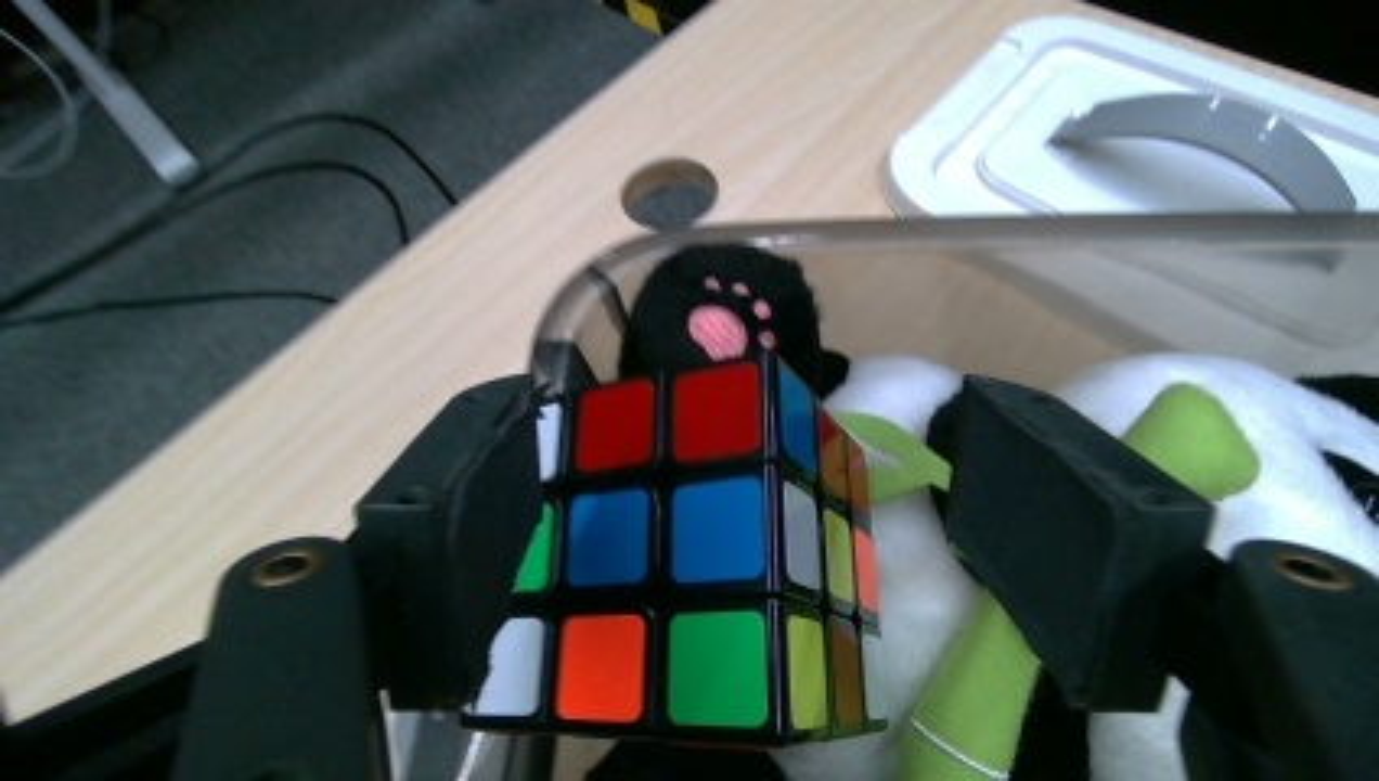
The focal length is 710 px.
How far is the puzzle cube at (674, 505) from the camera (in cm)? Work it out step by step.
Actual size ~ 5.1 cm
Endpoints: (674, 375), (674, 737)
Apparent size = 737 - 375 = 362 px
Distance from the camera = focal length * actual size / apparent size = 710 * 5.1 / 362 = 10.0 cm
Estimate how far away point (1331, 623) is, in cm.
5.5
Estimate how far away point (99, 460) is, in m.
1.072
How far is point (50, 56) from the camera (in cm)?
153.6
